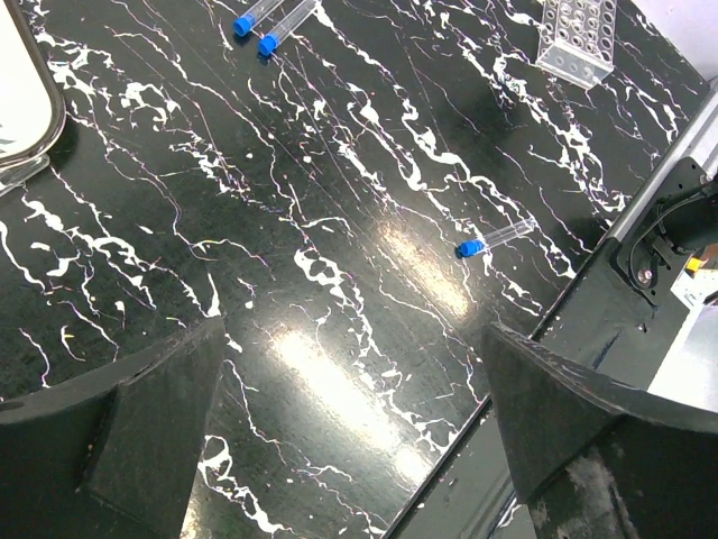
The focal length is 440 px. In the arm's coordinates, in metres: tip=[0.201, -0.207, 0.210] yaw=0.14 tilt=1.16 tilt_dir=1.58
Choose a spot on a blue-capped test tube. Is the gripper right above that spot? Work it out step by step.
Blue-capped test tube: pixel (248, 21)
Where the gripper would land: (280, 366)
Gap right in the image ≈ -0.048 m
Gap up in the image ≈ 0.296 m
Image right, in the arm's axes = (cos(yaw), sin(yaw)) = (cos(0.14), sin(0.14)) = (0.990, 0.140)
Image up, in the arm's axes = (-sin(yaw), cos(yaw)) = (-0.140, 0.990)
Move = gap right × image right + gap up × image up = -0.048 × (0.990, 0.140) + 0.296 × (-0.140, 0.990) = (-0.089, 0.286) m
Goal = tip + move = (0.201, -0.207) + (-0.089, 0.286) = (0.112, 0.079) m
Distance to move = √((-0.089)² + 0.286²) = 0.300 m
Lined up (within 0.02 m)? 0.300 ≥ 0.02, so no
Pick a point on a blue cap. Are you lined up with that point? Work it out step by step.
Blue cap: pixel (267, 45)
Where the gripper would land: (280, 366)
Gap right in the image ≈ -0.030 m
Gap up in the image ≈ 0.274 m
Image right, in the arm's axes = (cos(yaw), sin(yaw)) = (cos(0.14), sin(0.14)) = (0.990, 0.140)
Image up, in the arm's axes = (-sin(yaw), cos(yaw)) = (-0.140, 0.990)
Move = gap right × image right + gap up × image up = -0.030 × (0.990, 0.140) + 0.274 × (-0.140, 0.990) = (-0.068, 0.267) m
Goal = tip + move = (0.201, -0.207) + (-0.068, 0.267) = (0.133, 0.060) m
Distance to move = √((-0.068)² + 0.267²) = 0.276 m
Lined up (within 0.02 m)? 0.276 ≥ 0.02, so no
